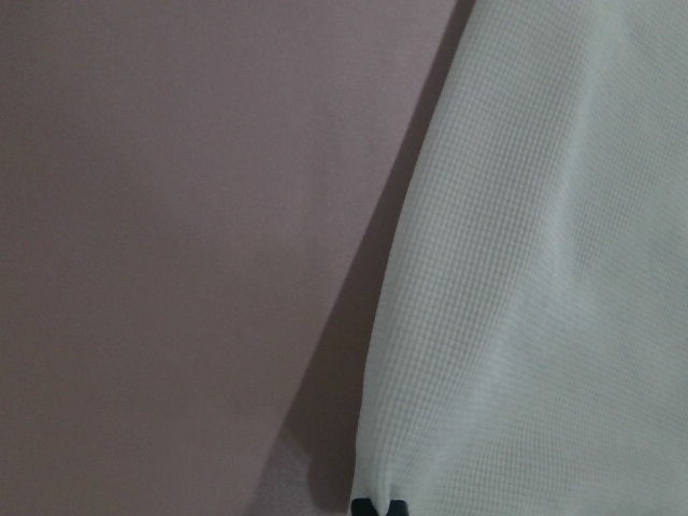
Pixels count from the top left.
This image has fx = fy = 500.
Q1. Now determine: the spot at pixel (621, 354) or the spot at pixel (204, 86), which is farther from the camera?
A1. spot at pixel (621, 354)

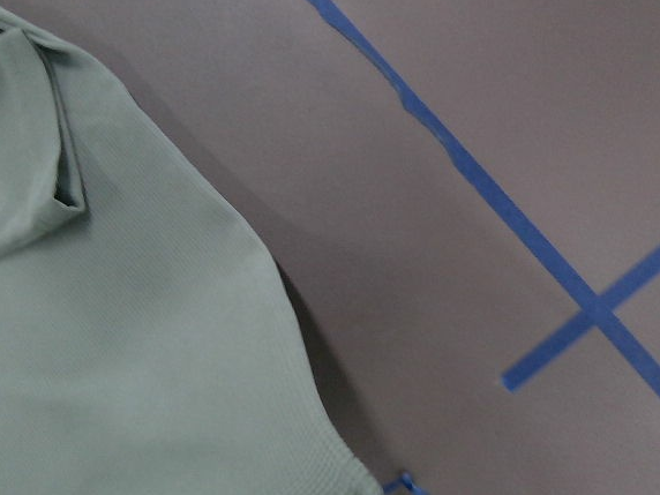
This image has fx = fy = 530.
Q2. Now determine: the spot at pixel (81, 12) or the spot at pixel (586, 91), which is farther from the camera?
A2. spot at pixel (81, 12)

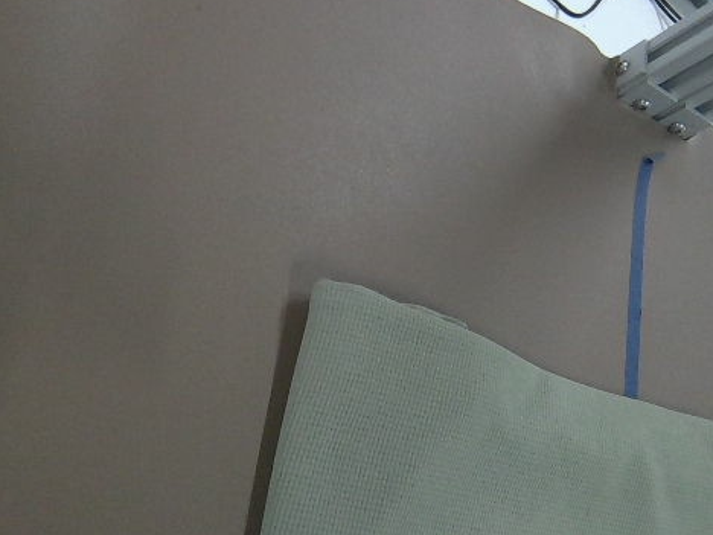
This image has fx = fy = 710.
Q3. Now determine: the spot at pixel (67, 208) or the spot at pixel (448, 458), which is farther from the camera?
A3. spot at pixel (448, 458)

